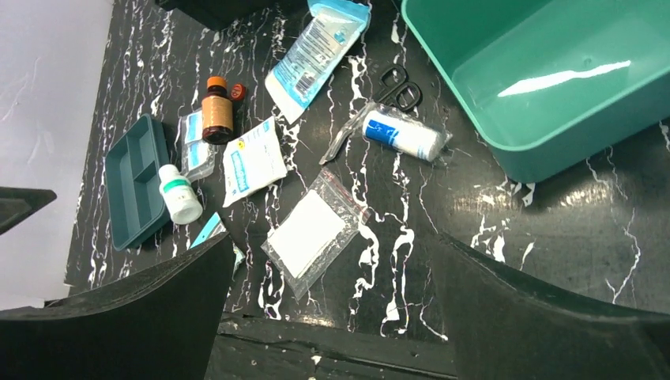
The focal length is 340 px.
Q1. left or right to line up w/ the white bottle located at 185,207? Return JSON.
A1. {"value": "left"}

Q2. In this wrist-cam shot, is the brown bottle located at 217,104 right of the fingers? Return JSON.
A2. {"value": false}

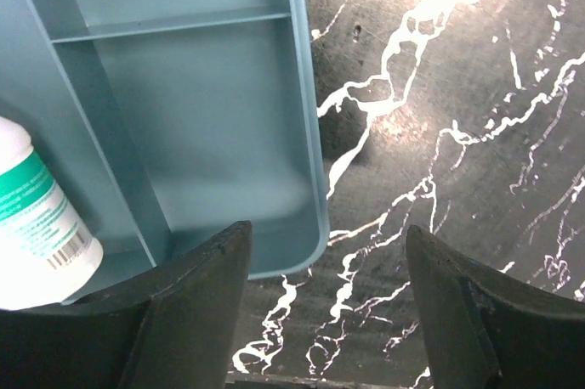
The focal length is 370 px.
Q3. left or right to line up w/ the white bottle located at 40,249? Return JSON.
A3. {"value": "left"}

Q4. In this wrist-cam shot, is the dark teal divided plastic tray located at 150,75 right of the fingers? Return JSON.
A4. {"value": false}

